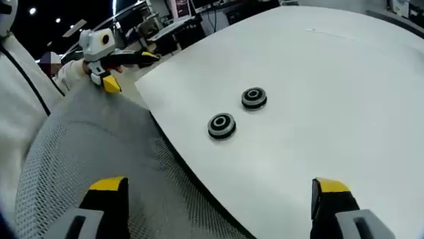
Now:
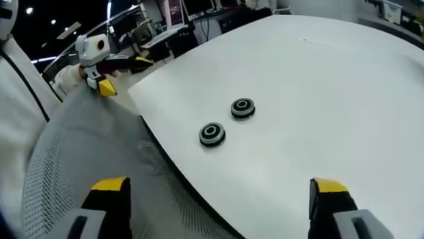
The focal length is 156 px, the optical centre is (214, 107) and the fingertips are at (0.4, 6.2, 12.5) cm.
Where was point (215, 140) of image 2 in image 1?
[225, 132]
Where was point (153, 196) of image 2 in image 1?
[159, 191]
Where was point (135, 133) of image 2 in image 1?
[142, 126]
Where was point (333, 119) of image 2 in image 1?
[343, 111]
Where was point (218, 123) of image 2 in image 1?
[228, 114]
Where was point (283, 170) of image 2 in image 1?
[293, 163]
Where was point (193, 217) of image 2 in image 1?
[200, 213]
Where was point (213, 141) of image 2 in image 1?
[222, 133]
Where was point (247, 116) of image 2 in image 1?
[259, 107]
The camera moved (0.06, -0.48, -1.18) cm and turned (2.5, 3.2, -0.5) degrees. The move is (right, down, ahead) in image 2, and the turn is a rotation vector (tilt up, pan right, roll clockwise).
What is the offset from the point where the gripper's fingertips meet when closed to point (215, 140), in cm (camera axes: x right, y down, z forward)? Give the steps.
Same point in image 1: (225, 132)
Lens distortion: small
With the camera's turn undone = (225, 132) rotated by (-2.5, -3.2, 0.5) degrees = (216, 139)
Parallax in x = 216 - 215 = 1 px, too small to triangulate
Depth by eye ≈ 23.7 cm
Right of the camera = (x - centre x) * depth / focal length = (215 - 214) * 23.7 / 156 = 0.2 cm
Down from the camera = (y - centre y) * depth / focal length = (140 - 107) * 23.7 / 156 = 5.0 cm
From the fingertips = (right, down, depth) - fingertips = (0.2, 5.0, 23.7) - (0.4, 6.2, 12.5) = (-0.2, -1.2, 11.2) cm
Between the fingers? no
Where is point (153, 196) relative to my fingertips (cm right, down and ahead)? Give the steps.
Same point in image 1: (159, 191)
Lens distortion: too large to triangulate
Depth by eye ≈ 17.0 cm
Right of the camera ≈ -8.1 cm
Down from the camera ≈ 11.7 cm
From the fingertips = (right, down, depth) - fingertips = (-8.1, 11.7, 17.0) - (0.4, 6.2, 12.5) = (-8.5, 5.5, 4.5) cm
Between the fingers? no
